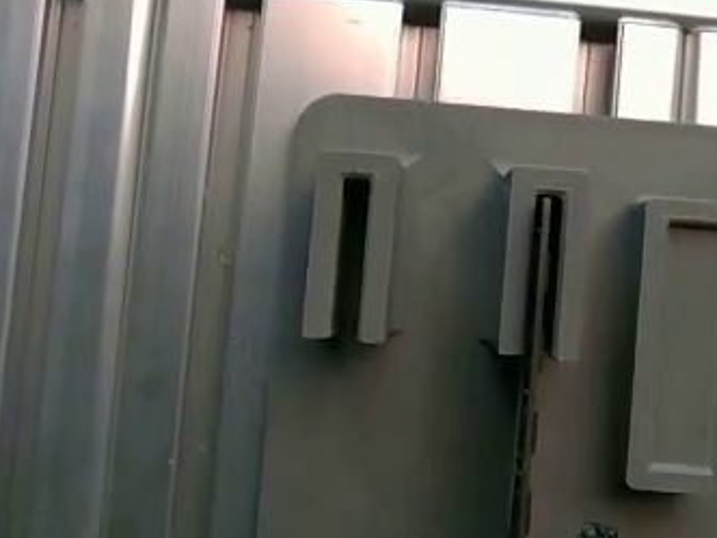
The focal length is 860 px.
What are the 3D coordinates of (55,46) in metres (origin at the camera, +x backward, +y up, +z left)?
(-0.194, 0.050, 0.067)

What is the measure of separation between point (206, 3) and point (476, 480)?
0.391 ft

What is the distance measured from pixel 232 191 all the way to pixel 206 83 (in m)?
0.025

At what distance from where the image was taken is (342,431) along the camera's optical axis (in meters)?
0.185

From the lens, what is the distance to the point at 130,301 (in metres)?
0.192

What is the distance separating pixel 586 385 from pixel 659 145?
2.11 inches

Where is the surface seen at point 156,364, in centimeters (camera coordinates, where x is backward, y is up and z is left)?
(-19.2, -2.0, 4.3)

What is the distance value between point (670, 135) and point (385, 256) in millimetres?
69

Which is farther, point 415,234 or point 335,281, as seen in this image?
point 415,234

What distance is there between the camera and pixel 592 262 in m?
0.178

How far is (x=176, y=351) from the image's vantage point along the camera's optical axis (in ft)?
0.629

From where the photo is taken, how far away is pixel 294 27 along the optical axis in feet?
0.618

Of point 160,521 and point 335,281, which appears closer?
point 335,281

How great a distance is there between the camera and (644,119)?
0.183 meters

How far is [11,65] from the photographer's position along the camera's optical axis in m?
0.193

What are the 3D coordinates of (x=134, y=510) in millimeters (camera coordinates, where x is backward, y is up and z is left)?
(-193, -52, 48)

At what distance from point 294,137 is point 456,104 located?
3.5 cm

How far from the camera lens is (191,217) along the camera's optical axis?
0.191m

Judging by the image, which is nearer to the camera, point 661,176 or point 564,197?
point 564,197

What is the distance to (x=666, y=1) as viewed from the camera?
0.598 feet

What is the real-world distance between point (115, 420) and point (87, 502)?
0.061 ft
